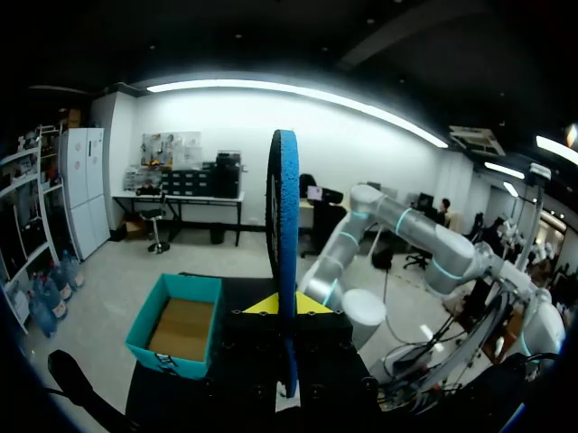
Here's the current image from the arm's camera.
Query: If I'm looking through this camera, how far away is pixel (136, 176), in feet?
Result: about 8.1 ft
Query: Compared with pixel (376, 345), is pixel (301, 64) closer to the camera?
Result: no
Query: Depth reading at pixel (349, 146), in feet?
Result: about 10.4 ft
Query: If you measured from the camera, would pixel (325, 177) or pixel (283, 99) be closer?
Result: pixel (283, 99)
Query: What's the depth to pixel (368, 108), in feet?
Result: about 8.3 ft
